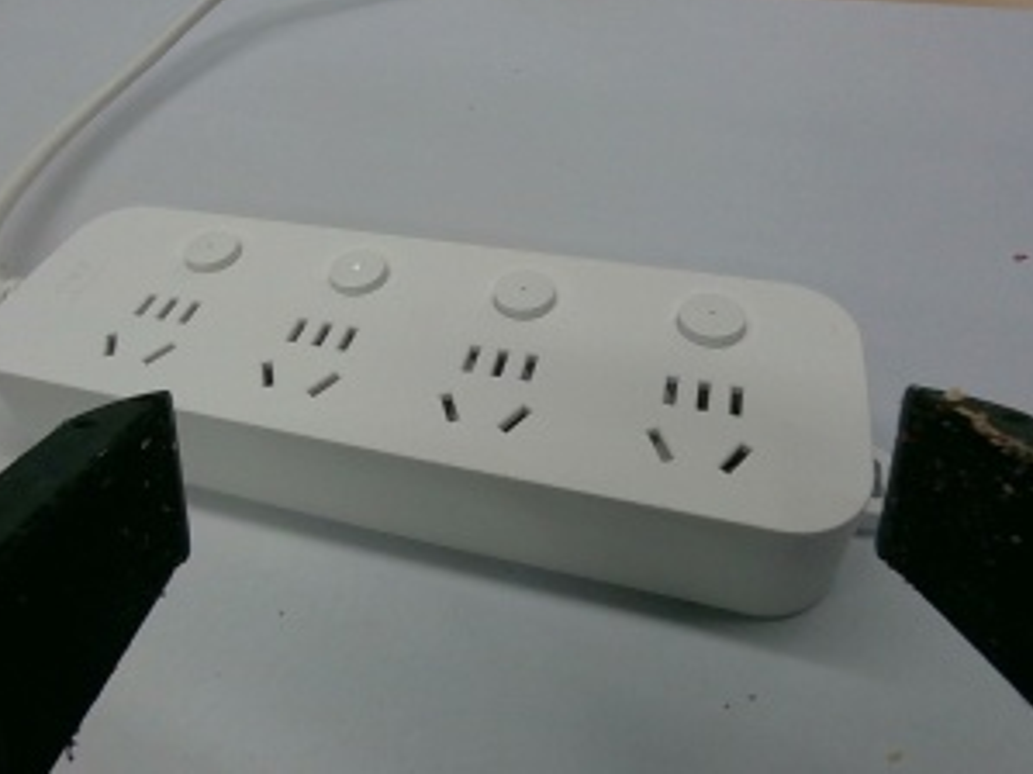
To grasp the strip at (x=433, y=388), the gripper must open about 71 mm.
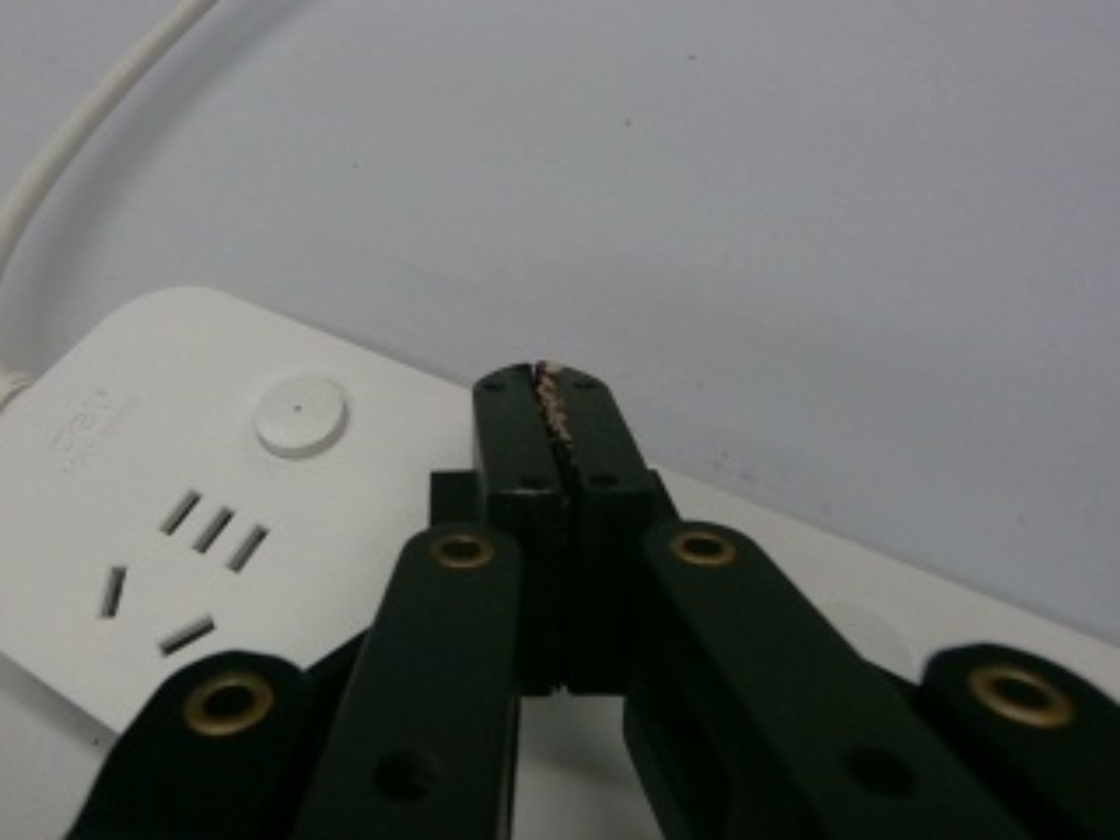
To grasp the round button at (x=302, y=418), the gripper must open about 14 mm.
